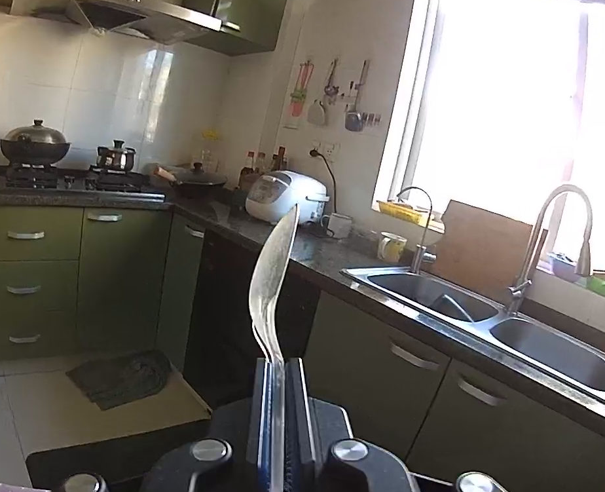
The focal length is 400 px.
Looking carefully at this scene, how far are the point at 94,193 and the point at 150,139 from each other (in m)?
0.70

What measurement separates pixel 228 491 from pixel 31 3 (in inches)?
76.12

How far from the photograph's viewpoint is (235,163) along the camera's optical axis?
208.8 cm

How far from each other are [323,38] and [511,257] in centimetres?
134.9

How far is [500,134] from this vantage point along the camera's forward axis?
52.51 inches

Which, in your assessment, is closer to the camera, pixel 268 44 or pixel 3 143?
pixel 3 143

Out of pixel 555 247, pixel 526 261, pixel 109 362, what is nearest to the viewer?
pixel 526 261

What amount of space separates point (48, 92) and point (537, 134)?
6.895ft

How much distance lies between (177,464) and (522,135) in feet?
5.01

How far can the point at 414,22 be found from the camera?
4.908 feet

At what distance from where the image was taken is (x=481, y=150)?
1.39 m

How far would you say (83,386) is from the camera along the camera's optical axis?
1.44 m

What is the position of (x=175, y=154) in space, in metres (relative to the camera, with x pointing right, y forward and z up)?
(-0.705, 2.142, 0.521)

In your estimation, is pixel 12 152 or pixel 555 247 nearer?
pixel 555 247

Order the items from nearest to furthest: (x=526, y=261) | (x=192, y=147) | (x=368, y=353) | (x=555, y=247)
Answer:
(x=368, y=353), (x=526, y=261), (x=555, y=247), (x=192, y=147)

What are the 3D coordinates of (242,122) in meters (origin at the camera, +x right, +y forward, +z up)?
(-0.316, 2.098, 0.669)

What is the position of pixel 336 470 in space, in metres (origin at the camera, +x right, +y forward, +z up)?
(0.008, 0.074, -0.046)

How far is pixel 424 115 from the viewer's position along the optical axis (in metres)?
1.57

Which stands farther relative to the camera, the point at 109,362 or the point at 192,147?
the point at 192,147

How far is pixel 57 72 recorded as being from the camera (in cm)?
156.1

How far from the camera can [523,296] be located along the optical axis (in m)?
1.08

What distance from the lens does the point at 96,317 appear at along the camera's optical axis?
5.086 ft

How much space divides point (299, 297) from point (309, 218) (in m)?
0.58
